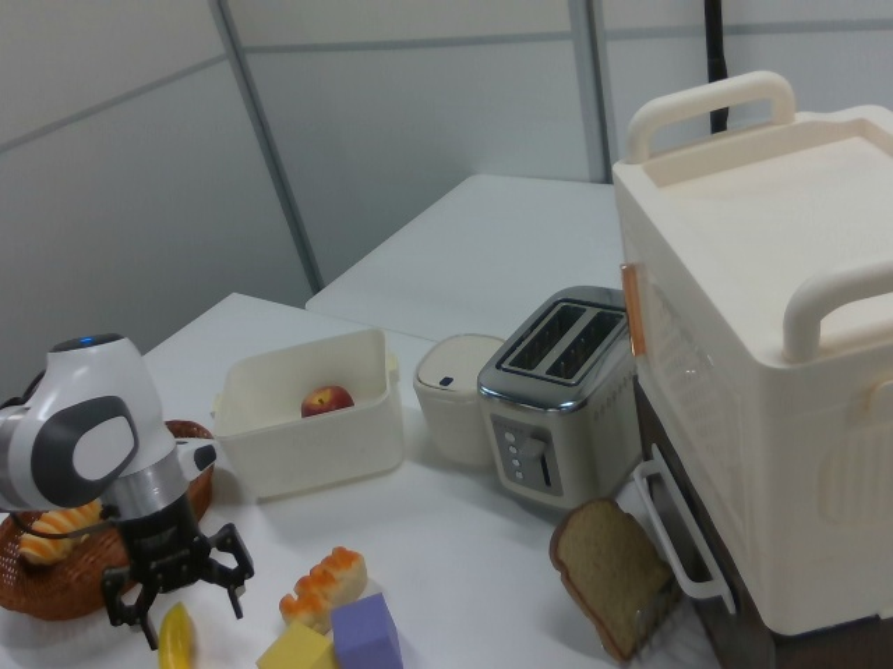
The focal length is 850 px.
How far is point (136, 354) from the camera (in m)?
0.824
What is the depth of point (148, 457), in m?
0.825
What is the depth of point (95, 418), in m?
0.748
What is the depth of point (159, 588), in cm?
88.5
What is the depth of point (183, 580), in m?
0.897
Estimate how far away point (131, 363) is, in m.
0.812
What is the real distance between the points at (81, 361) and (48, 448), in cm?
9.4
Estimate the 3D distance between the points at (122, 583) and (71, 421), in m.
0.239
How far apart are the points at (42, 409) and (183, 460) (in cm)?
16.6
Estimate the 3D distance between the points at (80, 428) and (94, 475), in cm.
4.4
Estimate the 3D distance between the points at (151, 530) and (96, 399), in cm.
15.8
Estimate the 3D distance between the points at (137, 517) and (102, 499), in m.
0.038
